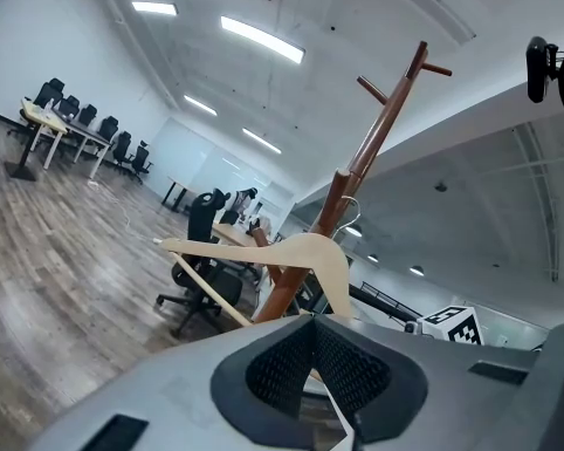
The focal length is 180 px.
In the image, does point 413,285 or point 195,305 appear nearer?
point 195,305

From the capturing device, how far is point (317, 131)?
3865mm

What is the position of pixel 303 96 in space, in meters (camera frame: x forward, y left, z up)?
(3.077, -0.366, 2.589)

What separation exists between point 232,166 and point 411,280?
7.667 metres

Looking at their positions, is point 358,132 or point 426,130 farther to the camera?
point 358,132

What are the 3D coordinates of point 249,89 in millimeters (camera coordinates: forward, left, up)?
(3770, 879, 3335)

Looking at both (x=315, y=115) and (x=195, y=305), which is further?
(x=315, y=115)

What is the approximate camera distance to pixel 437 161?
202.8 cm

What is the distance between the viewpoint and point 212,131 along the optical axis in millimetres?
5468

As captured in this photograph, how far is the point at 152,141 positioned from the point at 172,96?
1557 mm

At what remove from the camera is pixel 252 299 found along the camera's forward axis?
2438mm

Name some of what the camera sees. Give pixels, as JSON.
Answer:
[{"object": "hanger", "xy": [272, 252]}]

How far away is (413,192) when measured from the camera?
9.692 ft

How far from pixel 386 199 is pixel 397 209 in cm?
39.0

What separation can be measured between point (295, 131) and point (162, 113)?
4.334 m

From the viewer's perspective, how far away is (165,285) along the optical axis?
163.3 centimetres

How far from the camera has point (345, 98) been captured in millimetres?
2518

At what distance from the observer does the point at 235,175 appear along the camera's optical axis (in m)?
5.506
